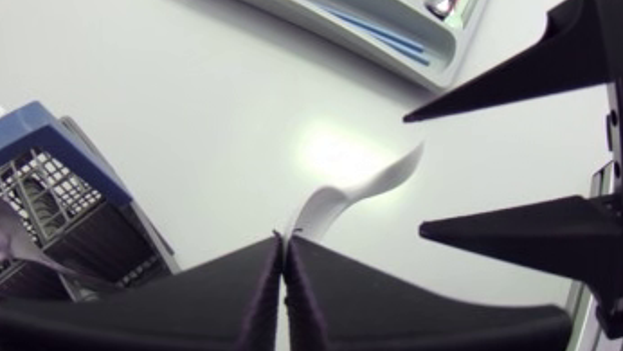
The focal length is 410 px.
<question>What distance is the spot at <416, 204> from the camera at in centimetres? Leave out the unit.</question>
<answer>35.9</answer>
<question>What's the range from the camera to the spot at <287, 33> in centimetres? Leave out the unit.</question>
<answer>43.5</answer>
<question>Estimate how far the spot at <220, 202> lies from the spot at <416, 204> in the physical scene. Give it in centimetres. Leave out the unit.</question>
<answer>17.3</answer>
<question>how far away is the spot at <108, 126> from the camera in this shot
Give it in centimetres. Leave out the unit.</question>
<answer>36.6</answer>
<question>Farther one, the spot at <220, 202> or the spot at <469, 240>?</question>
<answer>spot at <220, 202></answer>
